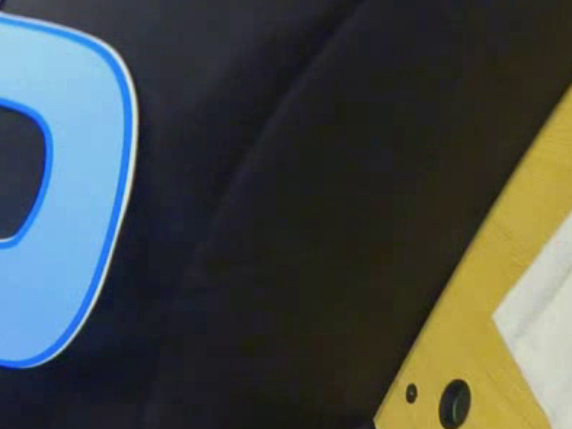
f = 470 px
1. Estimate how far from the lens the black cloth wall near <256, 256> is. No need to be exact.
41 cm
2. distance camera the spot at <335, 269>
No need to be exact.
44 cm
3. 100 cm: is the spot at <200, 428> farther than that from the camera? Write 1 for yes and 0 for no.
0
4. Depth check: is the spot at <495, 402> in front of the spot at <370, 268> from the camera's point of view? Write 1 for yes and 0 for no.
1
